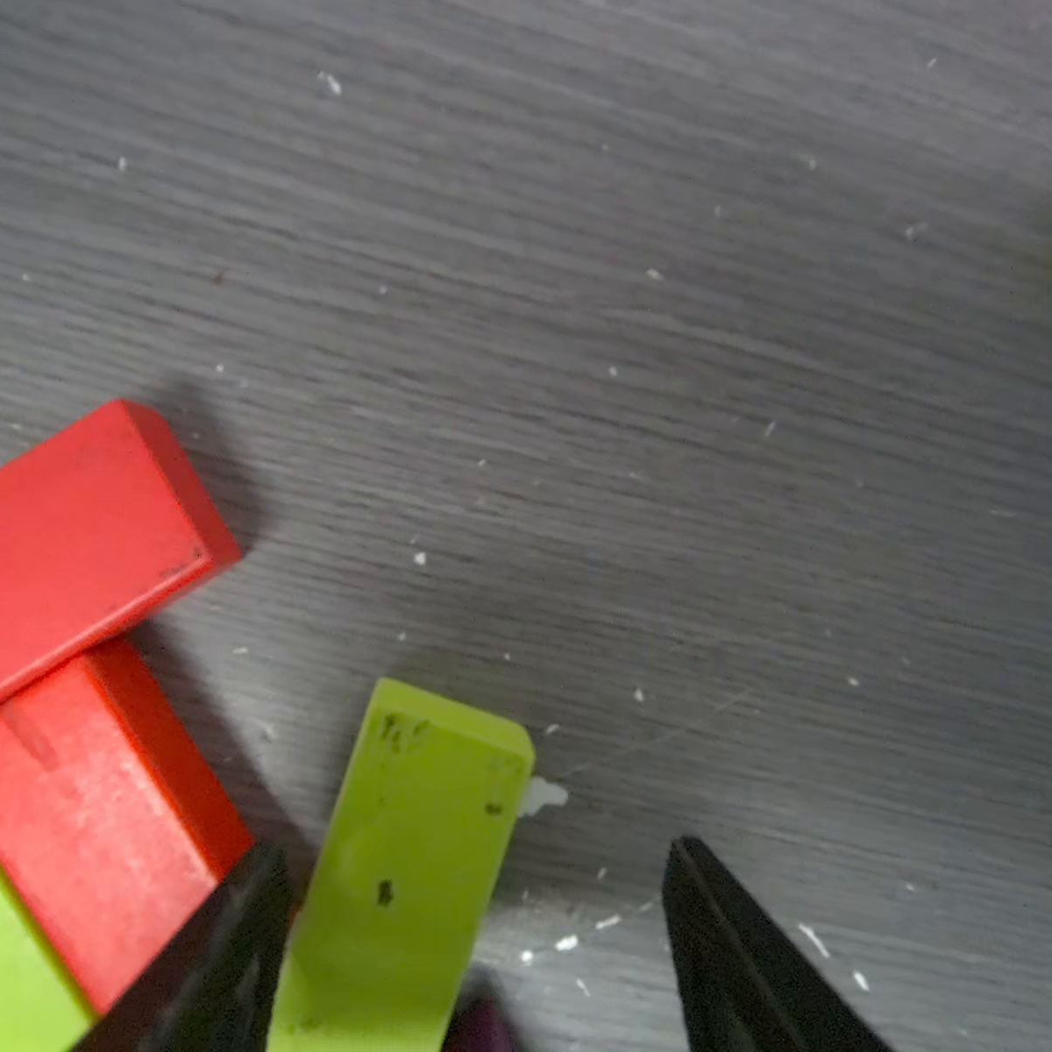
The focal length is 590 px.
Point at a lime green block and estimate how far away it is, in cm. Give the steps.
Location: (439, 769)
Endpoints: (318, 861), (481, 916)
Span in pixels = √((481 − 318)² + (916 − 861)²) = 172 px
Actual span ≈ 2.8 cm
Depth = focal length × actual span ÷ span in pixels = 590 × 2.8 ÷ 172 = 9.6 cm
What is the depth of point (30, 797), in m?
0.092
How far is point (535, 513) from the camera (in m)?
0.110
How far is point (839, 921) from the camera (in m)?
0.116
